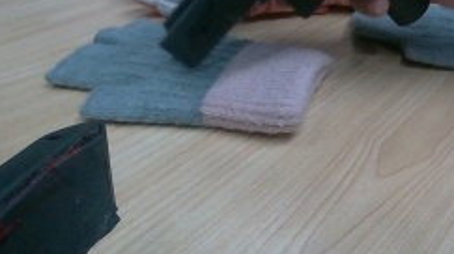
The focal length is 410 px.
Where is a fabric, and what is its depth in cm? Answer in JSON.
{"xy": [247, 90], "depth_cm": 21.5}
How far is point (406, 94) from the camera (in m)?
0.244
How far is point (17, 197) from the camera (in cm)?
6.3
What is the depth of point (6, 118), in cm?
21.4
